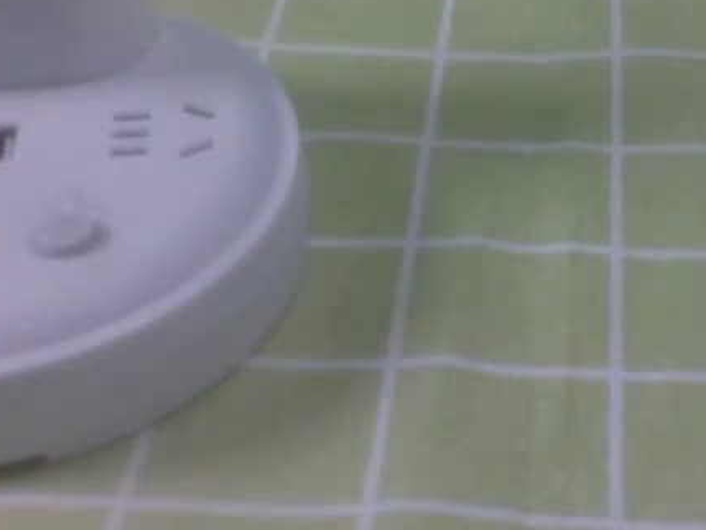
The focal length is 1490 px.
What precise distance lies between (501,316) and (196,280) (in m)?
0.069

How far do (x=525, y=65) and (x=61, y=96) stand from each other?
125 millimetres

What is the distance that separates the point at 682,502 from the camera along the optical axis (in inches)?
11.32

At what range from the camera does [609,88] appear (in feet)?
1.280

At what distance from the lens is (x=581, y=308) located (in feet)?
1.081

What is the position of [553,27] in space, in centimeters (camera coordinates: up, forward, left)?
(6.7, 41.4, -5.6)

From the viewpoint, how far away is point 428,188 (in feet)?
1.194

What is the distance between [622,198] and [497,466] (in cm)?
9.0

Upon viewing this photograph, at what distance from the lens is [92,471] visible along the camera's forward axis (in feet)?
1.001

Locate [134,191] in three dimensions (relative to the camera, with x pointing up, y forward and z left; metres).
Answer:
(0.015, 0.320, 0.045)

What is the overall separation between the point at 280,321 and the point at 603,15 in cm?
14.5

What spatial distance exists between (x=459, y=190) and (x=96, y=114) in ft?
0.284

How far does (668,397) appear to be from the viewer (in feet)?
1.011

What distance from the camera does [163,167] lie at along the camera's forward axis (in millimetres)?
326

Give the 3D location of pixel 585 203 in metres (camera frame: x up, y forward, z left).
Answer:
(0.015, 0.356, -0.056)

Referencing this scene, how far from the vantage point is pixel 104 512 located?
29.7 cm

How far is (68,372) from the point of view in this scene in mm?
294

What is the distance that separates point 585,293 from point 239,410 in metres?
0.081

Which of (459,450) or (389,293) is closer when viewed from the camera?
(459,450)
